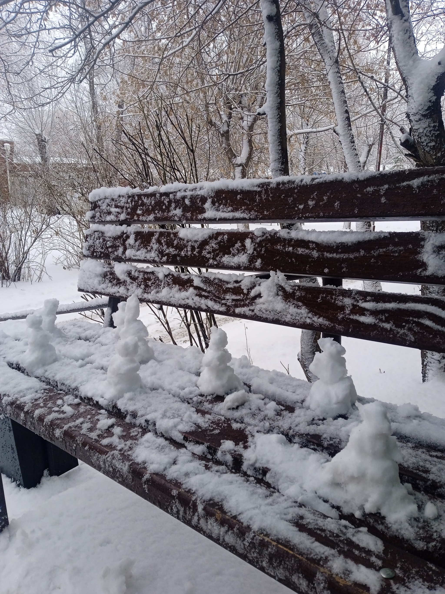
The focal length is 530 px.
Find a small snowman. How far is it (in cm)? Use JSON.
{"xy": [330, 381], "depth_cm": 105.3}
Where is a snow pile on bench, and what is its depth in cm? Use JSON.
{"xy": [371, 470], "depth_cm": 78.9}
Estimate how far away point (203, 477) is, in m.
0.85
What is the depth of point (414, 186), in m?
1.06
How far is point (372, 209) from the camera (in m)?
1.12
